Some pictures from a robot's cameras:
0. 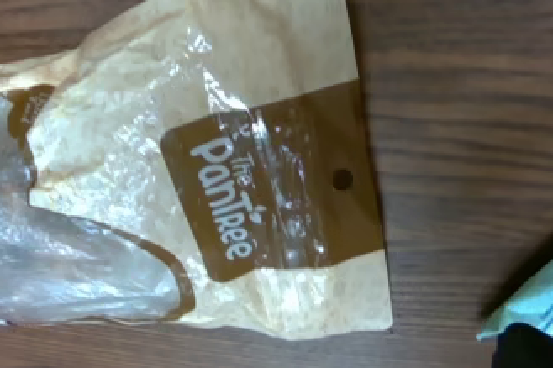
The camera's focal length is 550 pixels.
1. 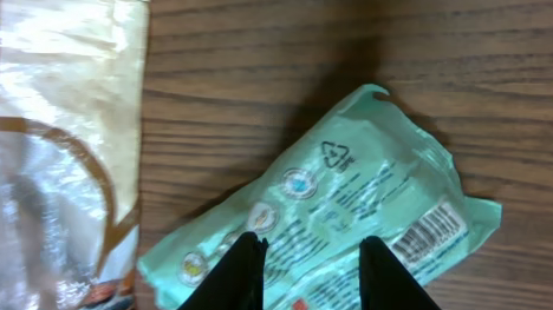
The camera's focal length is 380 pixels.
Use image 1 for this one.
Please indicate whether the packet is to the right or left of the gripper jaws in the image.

right

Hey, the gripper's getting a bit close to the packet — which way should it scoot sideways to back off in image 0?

right

